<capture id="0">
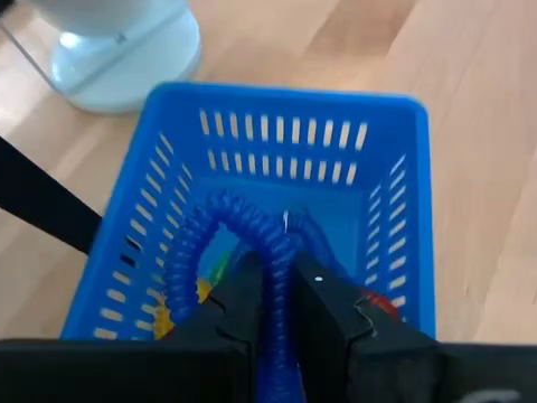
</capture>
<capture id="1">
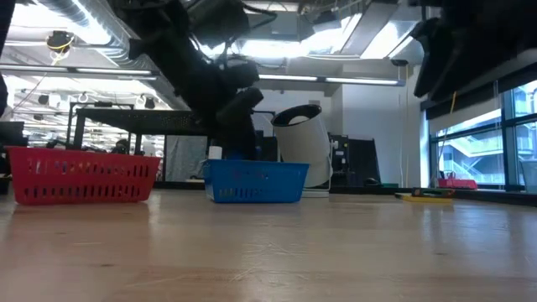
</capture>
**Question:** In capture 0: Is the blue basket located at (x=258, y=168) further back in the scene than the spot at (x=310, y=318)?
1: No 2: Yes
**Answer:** 2

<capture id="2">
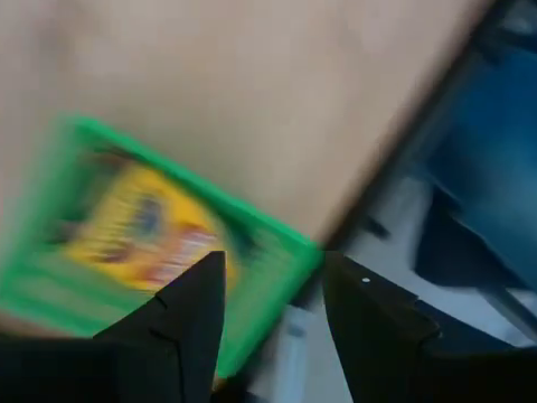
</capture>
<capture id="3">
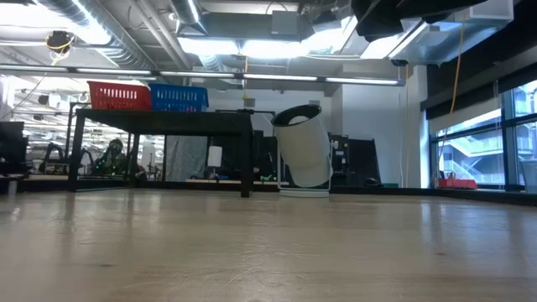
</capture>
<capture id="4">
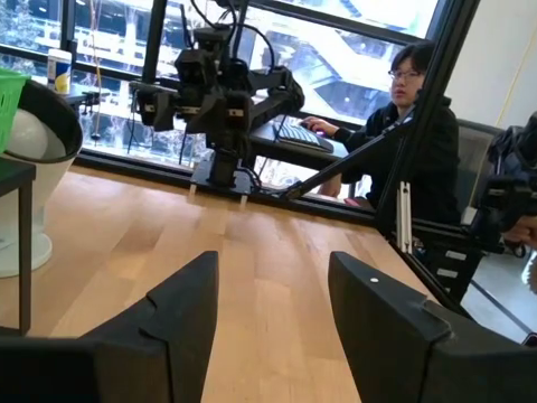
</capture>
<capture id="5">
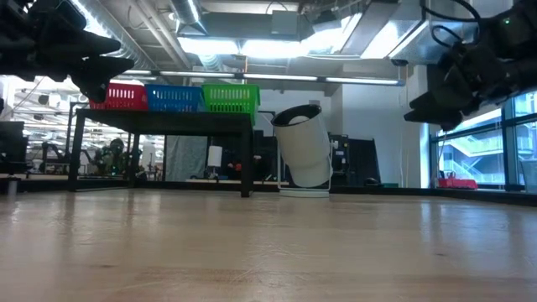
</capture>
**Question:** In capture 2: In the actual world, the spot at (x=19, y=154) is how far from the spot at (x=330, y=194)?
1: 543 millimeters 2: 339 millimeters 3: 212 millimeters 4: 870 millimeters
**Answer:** 3

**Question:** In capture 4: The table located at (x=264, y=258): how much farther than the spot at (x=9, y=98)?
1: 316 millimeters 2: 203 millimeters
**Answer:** 1

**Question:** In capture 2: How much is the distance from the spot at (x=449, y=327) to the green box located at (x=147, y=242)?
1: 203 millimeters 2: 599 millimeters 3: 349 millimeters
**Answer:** 1

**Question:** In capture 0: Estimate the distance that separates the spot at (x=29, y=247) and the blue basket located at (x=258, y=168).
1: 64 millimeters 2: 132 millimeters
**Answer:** 2

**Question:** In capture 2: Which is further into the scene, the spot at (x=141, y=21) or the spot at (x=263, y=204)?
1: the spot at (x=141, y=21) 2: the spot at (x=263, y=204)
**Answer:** 2

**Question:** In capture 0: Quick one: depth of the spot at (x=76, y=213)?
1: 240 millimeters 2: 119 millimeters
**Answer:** 2

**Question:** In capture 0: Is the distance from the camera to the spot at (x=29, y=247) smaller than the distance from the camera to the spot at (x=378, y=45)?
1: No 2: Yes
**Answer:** 2

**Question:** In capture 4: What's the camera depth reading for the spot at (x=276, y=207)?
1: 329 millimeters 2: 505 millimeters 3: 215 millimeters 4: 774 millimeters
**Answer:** 4

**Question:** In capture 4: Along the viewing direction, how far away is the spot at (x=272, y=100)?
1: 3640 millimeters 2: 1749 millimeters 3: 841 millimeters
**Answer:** 3

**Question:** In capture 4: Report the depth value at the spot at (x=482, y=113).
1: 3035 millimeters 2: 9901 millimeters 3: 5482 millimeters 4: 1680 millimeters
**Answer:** 1

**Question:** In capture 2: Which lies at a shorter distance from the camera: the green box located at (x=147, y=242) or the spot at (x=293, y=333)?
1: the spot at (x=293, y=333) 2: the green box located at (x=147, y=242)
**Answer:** 2

